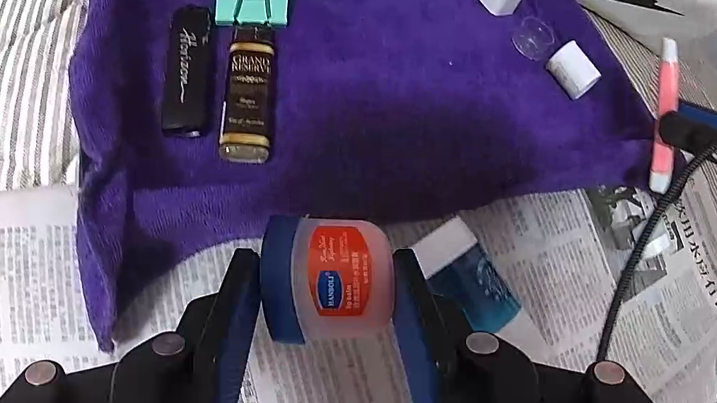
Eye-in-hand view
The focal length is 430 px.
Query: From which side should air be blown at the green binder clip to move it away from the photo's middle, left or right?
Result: Right.
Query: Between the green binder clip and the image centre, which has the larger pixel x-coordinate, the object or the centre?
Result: The centre.
